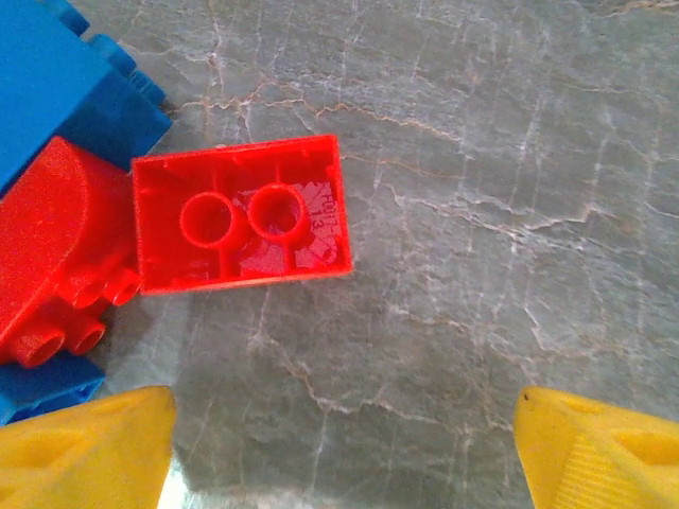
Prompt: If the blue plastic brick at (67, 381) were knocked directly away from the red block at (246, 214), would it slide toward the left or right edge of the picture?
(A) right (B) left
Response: B

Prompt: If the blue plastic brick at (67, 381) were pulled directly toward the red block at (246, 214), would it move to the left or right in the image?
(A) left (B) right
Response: B

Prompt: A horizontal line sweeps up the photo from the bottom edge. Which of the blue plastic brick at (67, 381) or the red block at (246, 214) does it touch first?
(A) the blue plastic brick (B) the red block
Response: A

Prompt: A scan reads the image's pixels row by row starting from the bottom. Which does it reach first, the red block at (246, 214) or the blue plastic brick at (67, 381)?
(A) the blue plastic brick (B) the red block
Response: A

